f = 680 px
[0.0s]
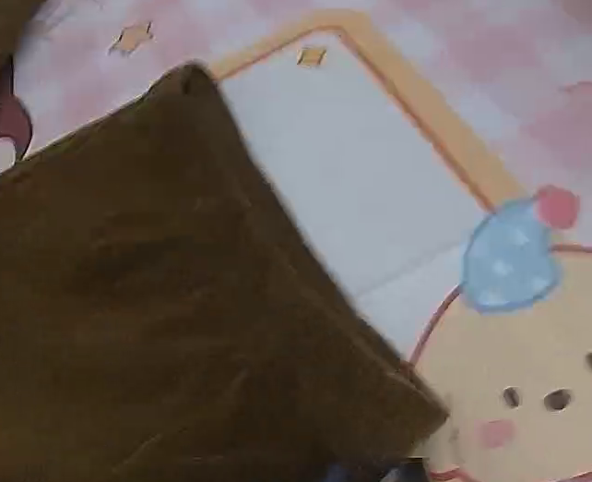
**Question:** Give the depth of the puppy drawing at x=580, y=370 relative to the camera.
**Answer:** 17.2 centimeters

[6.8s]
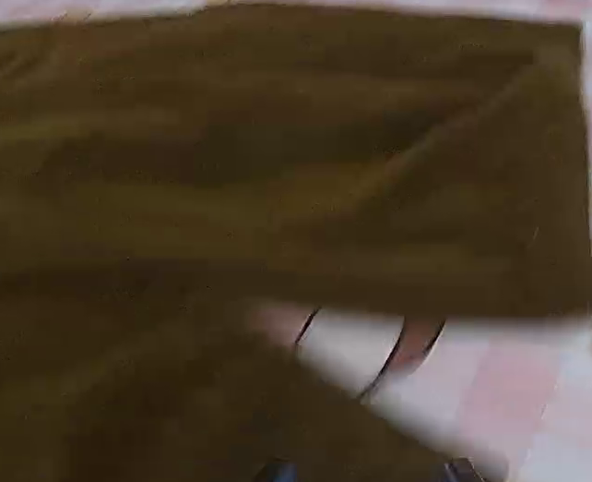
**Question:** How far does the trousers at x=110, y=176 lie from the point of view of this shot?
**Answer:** 28.5 centimeters

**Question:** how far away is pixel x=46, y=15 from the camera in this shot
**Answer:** 46.1 centimeters

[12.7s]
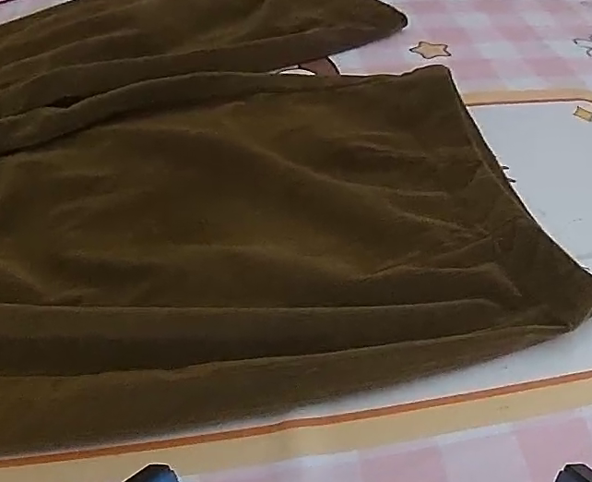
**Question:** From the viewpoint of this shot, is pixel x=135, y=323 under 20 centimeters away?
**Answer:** Nope

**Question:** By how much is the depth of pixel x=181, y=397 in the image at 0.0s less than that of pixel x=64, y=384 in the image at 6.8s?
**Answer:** 4.1 centimeters

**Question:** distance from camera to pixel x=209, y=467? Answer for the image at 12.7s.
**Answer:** 21.4 centimeters

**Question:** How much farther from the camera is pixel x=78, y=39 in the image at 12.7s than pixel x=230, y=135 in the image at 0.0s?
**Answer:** 17.7 centimeters

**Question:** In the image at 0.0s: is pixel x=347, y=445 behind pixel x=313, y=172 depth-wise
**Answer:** Nope

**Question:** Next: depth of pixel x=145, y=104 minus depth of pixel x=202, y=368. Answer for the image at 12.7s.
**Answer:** 13.9 centimeters

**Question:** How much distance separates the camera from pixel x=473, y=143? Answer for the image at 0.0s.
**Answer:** 22.8 centimeters

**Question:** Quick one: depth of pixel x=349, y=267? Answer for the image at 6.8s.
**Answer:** 24.7 centimeters

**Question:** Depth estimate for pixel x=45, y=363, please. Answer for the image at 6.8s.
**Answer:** 23.5 centimeters

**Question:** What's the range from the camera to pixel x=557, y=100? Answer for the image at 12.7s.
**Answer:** 37.7 centimeters

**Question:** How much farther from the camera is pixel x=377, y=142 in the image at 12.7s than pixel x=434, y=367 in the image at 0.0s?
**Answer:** 15.0 centimeters

